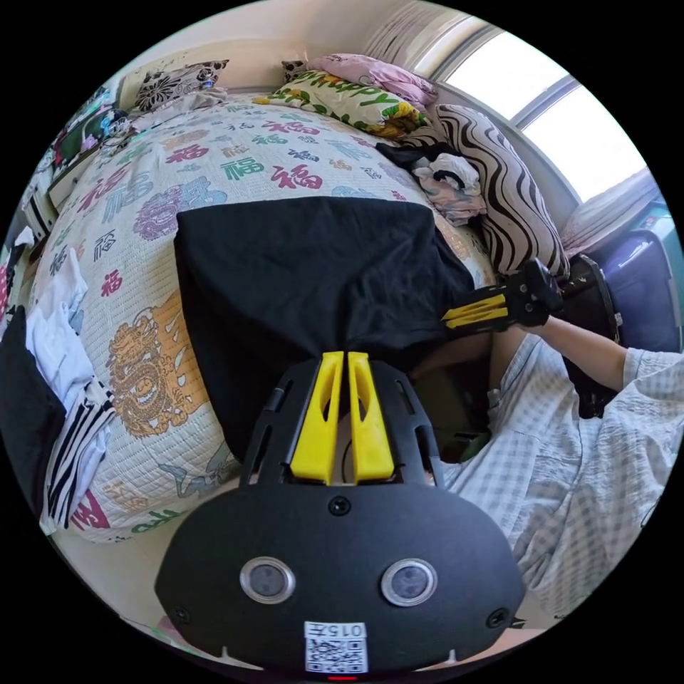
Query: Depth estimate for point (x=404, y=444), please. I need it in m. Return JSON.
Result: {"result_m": 0.068}
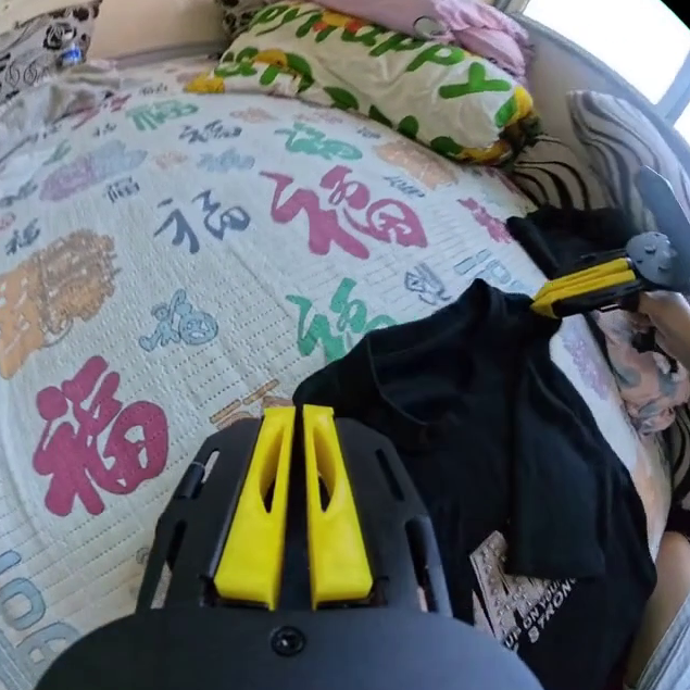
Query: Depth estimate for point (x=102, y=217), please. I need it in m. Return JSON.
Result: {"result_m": 0.347}
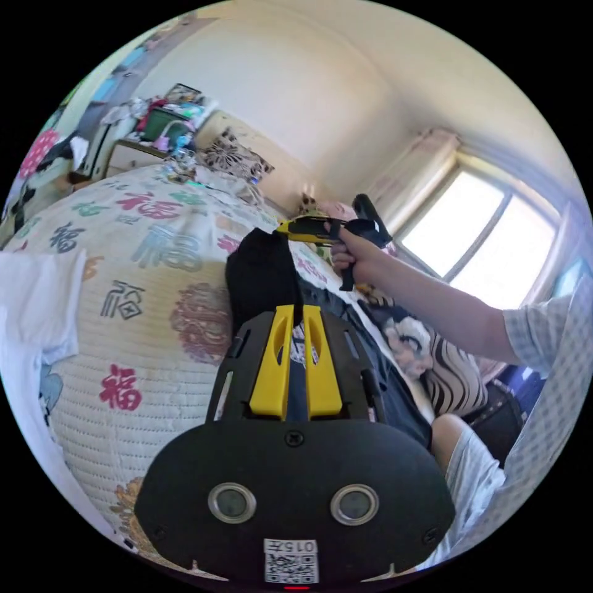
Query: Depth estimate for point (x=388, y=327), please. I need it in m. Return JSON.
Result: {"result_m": 0.973}
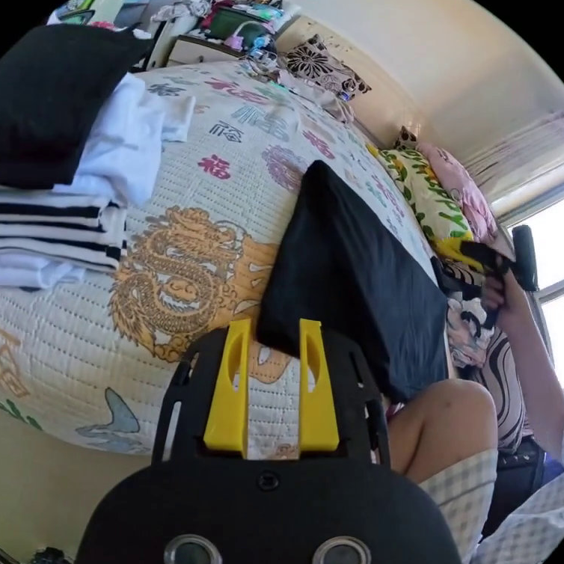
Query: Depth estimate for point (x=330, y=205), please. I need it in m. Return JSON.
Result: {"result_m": 0.372}
